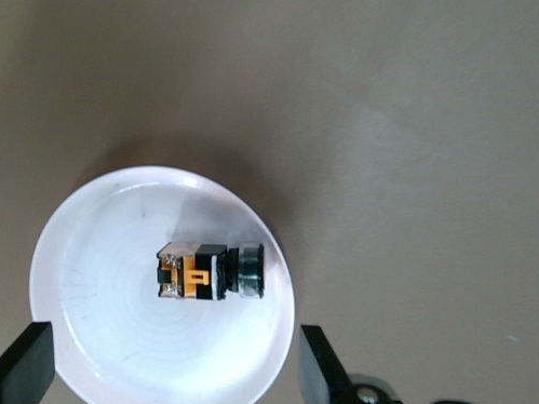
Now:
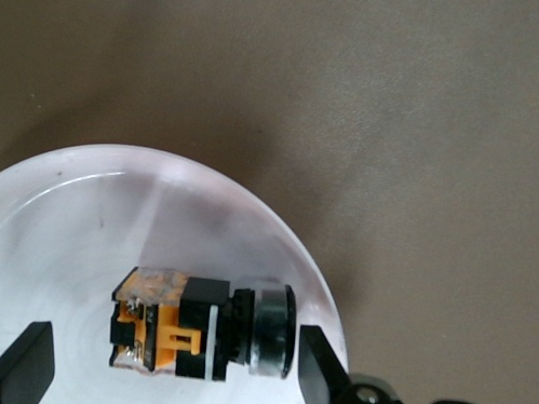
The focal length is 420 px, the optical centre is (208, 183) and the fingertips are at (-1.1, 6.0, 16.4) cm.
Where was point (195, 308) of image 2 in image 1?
[203, 257]
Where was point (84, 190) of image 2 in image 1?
[133, 195]
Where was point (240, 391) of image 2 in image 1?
[236, 308]
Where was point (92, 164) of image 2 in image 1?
[137, 178]
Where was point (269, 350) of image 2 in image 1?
[249, 281]
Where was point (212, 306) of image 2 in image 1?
[213, 255]
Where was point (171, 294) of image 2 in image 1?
[190, 252]
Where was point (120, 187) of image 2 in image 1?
[155, 192]
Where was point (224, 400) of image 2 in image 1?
[227, 313]
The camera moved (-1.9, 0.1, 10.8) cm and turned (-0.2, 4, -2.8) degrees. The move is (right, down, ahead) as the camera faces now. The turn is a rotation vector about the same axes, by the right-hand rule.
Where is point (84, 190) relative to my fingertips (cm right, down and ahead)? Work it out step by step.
In image 1: (133, 195)
Lens distortion: small
Corrected for the turn = (133, 195) rotated by (0.2, -4, 2.8) degrees = (102, 189)
Shift in x = 102 - 84 = 18 px
Pixels from centre = 102 - 208 = -106 px
Depth = (focal length * move right - pixels from centre * move ahead) / shift = (420 * (-1.9) - (-106) * 10.8) / 18 = (-798 - (-1144.8)) / 18 = 346.8 / 18 = 19.3 cm
Right of the camera = (x - centre x) * depth / focal length = (84 - 208) * 19.3 / 420 = -5.7 cm
Down from the camera = (y - centre y) * depth / focal length = (190 - 183) * 19.3 / 420 = 0.3 cm
Offset = (right, down, depth) - fingertips = (-5.7, 0.3, 19.3) - (-1.1, 6.0, 16.4) = (-4.6, -5.7, 2.9) cm
Between the fingers? no
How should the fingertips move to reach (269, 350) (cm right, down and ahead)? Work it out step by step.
In image 1: (249, 281)
Lens distortion: small
Corrected for the turn = (249, 281) rotated by (0.2, -4, 2.8) degrees = (215, 280)
Shift in y = 280 - 350 = -70 px
Pixels from centre = 280 - 183 = 97 px
Depth = (focal length * move down - pixels from centre * move ahead) / shift = (420 * 0.1 - 97 * 10.8) / (-70) = (42 - 1047.6) / (-70) = -1005.6 / (-70) = 14.4 cm
Right of the camera = (x - centre x) * depth / focal length = (269 - 208) * 14.4 / 420 = 2.1 cm
Down from the camera = (y - centre y) * depth / focal length = (350 - 183) * 14.4 / 420 = 5.7 cm
Offset = (right, down, depth) - fingertips = (2.1, 5.7, 14.4) - (-1.1, 6.0, 16.4) = (3.2, -0.3, -2.0) cm
Between the fingers? maybe
